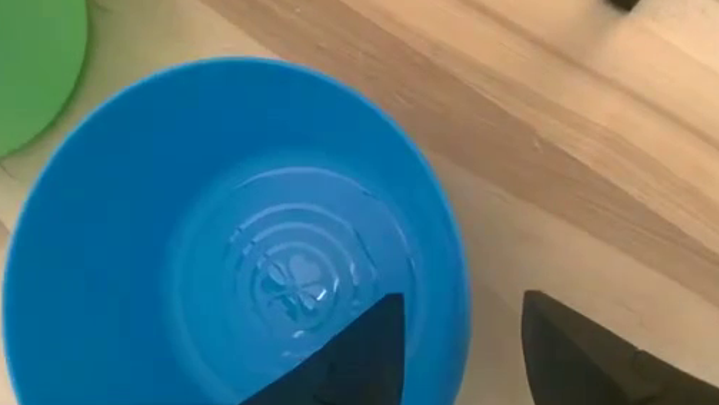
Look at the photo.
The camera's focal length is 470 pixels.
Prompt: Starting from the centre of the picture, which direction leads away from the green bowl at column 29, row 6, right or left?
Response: Right

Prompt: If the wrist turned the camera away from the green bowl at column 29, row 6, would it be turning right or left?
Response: Right

